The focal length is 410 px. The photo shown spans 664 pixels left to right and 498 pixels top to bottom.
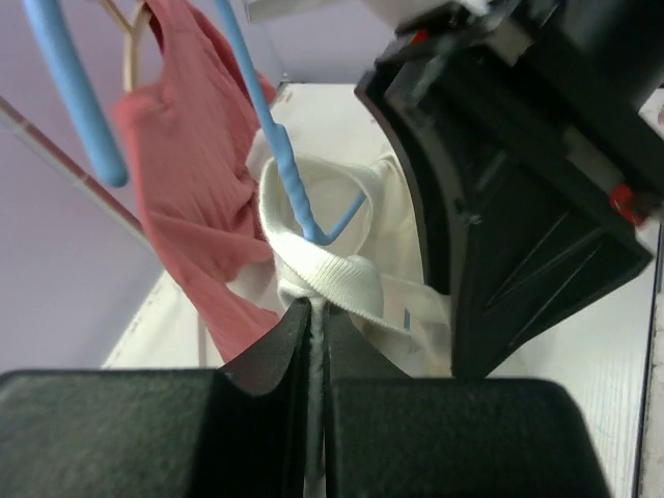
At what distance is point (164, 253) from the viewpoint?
0.341m

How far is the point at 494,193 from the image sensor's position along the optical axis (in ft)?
0.402

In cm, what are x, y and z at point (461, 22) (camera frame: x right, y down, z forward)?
(3.4, -6.3, 11.0)

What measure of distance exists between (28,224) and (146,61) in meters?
0.283

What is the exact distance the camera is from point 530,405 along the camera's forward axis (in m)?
0.035

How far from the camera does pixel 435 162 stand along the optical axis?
0.409 ft

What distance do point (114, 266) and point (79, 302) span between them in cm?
7.6

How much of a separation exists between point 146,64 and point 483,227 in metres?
0.481

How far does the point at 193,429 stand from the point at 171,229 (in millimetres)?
342

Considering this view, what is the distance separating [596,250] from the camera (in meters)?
0.139

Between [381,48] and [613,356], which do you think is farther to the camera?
[381,48]

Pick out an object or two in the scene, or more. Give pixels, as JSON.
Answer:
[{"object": "light-blue hanger", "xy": [282, 145]}]

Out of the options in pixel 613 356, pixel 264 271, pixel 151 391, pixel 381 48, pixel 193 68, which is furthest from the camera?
pixel 381 48

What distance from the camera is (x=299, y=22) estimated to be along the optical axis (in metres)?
0.823

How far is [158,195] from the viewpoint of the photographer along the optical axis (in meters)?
0.344

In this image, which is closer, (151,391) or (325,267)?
(151,391)

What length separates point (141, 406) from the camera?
0.110 feet

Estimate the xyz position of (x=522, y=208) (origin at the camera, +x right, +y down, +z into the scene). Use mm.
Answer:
(60, -14, 131)
